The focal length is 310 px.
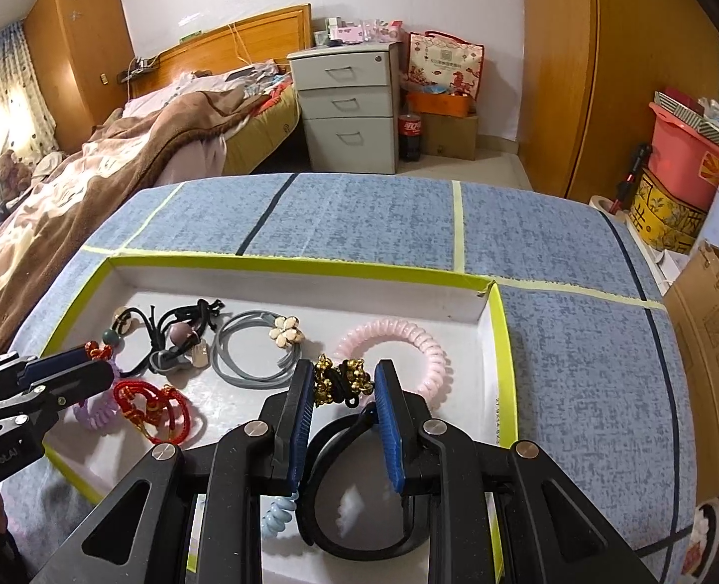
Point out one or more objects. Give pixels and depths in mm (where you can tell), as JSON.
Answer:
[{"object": "blue cloth-covered table", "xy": [583, 356], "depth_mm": 138}, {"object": "flower", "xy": [286, 332], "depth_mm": 148}, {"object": "gold-and-black beaded hair tie", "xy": [342, 382]}, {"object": "brown blanket", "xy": [95, 158], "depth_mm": 777}, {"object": "wooden wardrobe", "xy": [618, 73]}, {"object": "pink coil band", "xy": [394, 347]}]

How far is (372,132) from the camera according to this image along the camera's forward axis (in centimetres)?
113.1

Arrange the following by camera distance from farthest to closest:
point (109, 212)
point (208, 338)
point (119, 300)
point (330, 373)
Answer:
point (109, 212)
point (119, 300)
point (208, 338)
point (330, 373)

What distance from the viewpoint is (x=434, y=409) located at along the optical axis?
0.131 m

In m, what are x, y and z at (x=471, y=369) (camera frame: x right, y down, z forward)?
(0.056, 0.039, 0.143)

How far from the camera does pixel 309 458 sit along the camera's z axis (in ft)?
0.350

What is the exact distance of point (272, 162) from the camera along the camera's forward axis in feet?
4.337

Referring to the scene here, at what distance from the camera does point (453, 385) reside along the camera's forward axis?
13.8 centimetres

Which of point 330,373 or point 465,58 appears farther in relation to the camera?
point 465,58

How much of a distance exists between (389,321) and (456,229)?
9.9 centimetres

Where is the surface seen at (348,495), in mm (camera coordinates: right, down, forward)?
(-4, 85, 108)

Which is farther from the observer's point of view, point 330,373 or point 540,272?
point 540,272

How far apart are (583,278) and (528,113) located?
1353 mm

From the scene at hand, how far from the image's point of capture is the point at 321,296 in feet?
0.550

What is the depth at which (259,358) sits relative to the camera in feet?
0.506

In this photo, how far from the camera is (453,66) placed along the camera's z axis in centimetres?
105.1

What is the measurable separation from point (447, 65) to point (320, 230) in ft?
4.408

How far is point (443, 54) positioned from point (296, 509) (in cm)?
151.8
